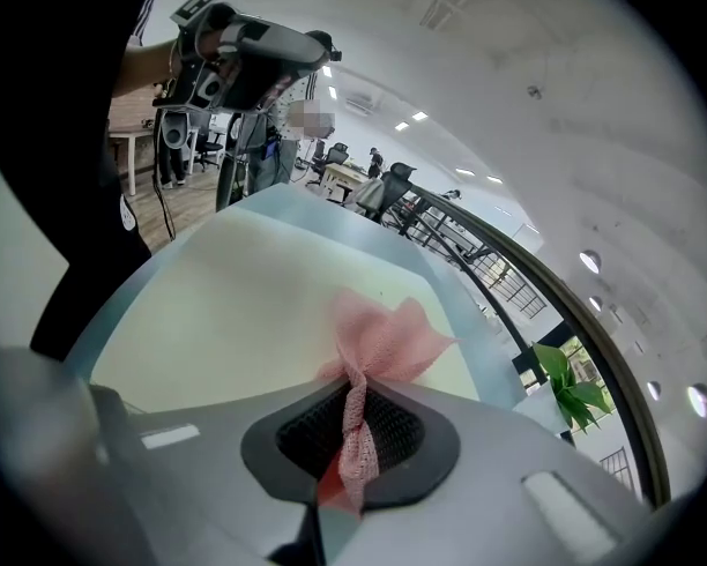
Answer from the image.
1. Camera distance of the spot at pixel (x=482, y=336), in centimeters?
The camera is 38.5 cm from the spot at pixel (x=482, y=336).
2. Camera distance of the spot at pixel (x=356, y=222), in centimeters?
The camera is 58.9 cm from the spot at pixel (x=356, y=222).
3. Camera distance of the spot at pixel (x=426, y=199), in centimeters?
The camera is 133.5 cm from the spot at pixel (x=426, y=199).
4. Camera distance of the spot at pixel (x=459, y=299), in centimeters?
The camera is 50.3 cm from the spot at pixel (x=459, y=299).
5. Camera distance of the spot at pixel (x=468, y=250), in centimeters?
The camera is 385.0 cm from the spot at pixel (x=468, y=250).
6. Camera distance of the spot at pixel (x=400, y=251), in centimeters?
The camera is 57.2 cm from the spot at pixel (x=400, y=251).
